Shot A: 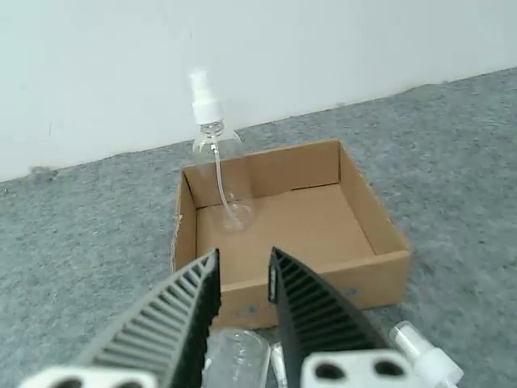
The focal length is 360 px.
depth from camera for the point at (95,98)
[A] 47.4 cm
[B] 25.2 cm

[A] 47.4 cm

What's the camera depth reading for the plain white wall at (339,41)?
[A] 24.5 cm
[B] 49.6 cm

[B] 49.6 cm

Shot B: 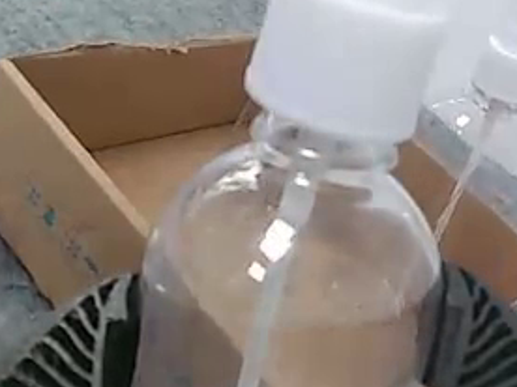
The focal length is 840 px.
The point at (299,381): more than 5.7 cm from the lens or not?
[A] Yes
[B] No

[A] Yes

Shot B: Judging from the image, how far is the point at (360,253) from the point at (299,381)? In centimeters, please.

1.9 cm

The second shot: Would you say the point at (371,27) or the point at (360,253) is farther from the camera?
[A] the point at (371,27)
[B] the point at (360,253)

[B] the point at (360,253)

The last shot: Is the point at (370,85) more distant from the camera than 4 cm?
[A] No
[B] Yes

[B] Yes

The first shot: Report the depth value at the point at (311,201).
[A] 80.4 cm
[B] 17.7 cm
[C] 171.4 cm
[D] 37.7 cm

[D] 37.7 cm

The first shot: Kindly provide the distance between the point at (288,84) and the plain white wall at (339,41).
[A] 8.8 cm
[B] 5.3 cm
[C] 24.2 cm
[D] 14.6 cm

[A] 8.8 cm

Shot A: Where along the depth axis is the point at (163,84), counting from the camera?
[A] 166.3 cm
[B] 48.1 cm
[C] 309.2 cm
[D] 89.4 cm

[B] 48.1 cm

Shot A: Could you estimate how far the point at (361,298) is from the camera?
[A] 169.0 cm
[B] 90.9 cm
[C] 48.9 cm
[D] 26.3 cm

[D] 26.3 cm

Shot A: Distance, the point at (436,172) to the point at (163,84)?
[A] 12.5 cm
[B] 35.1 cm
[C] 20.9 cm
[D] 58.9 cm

[B] 35.1 cm

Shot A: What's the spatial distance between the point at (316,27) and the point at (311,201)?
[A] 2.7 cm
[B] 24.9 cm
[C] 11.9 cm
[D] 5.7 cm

[B] 24.9 cm

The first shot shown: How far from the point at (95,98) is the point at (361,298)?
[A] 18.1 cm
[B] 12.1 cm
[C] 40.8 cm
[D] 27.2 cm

[C] 40.8 cm

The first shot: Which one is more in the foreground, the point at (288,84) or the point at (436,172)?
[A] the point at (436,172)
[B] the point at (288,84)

[A] the point at (436,172)

